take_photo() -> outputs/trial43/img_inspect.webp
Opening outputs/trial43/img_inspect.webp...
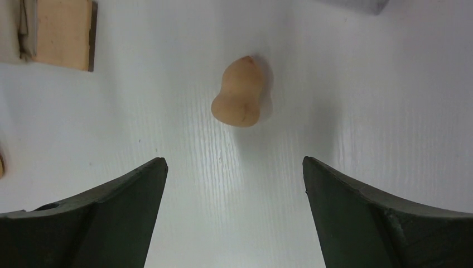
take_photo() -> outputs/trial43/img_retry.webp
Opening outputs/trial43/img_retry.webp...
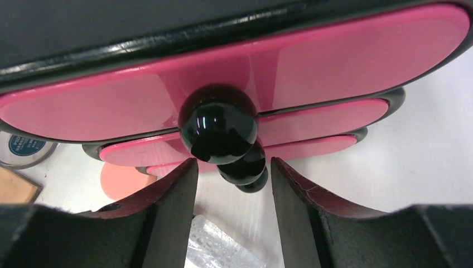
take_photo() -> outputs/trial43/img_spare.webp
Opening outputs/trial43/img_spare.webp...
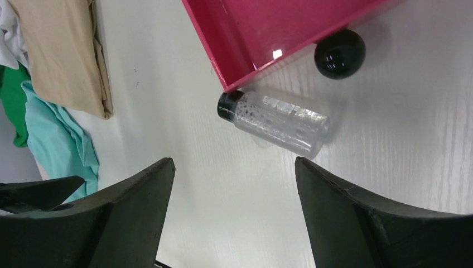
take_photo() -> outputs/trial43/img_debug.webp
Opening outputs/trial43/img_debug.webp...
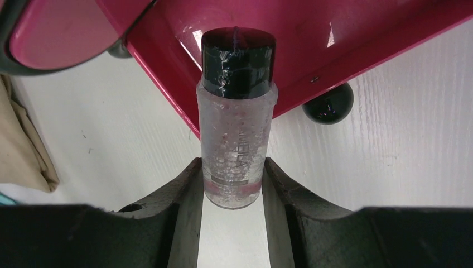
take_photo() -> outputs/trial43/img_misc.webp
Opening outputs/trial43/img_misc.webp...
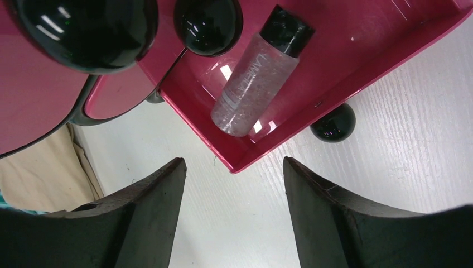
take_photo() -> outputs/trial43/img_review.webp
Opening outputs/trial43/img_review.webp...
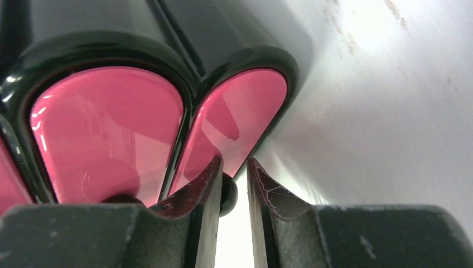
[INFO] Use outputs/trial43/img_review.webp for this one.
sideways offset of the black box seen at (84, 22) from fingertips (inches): left 1.7
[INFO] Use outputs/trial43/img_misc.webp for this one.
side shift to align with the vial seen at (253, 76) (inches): right 0.5
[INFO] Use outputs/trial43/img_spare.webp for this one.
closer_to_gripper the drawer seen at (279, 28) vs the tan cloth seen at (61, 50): drawer
